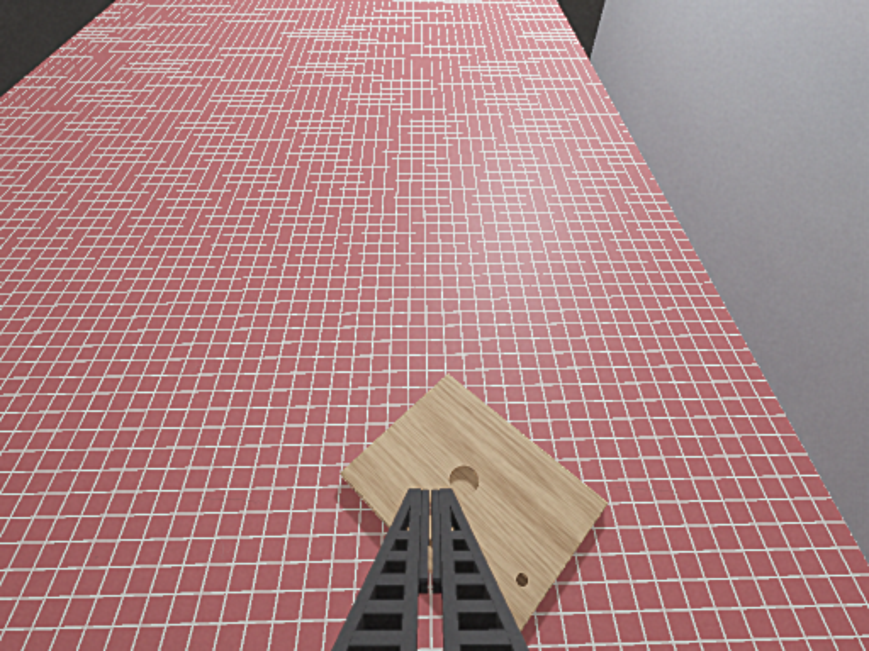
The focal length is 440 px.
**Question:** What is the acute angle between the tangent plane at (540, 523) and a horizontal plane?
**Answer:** 0°

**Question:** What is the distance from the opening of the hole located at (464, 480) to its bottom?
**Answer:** 0.2in

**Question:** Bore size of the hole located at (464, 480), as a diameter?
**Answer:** 0.6in

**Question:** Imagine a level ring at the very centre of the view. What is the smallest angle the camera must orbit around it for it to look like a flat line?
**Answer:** 53°

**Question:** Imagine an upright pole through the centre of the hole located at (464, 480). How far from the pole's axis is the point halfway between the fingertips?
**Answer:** 1.7in

